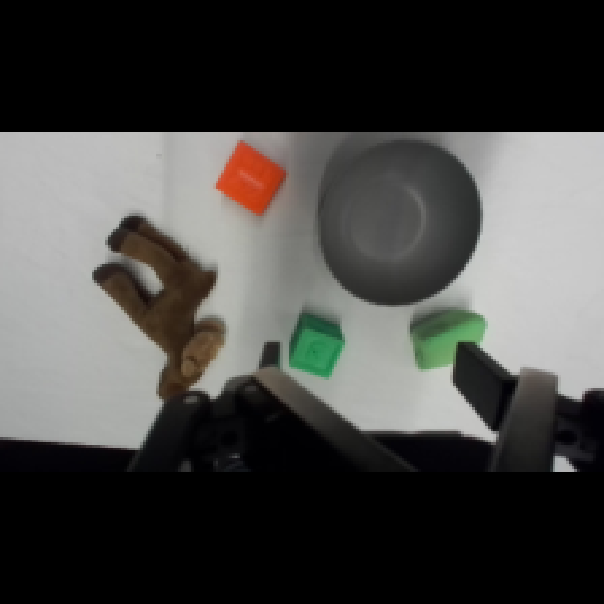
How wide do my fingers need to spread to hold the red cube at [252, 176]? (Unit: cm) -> 5.5
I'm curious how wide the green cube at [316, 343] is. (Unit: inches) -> 2.4
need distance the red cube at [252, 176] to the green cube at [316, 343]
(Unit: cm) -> 20.6
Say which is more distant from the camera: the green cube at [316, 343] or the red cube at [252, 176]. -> green cube
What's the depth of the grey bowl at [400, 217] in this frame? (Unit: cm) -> 40.4
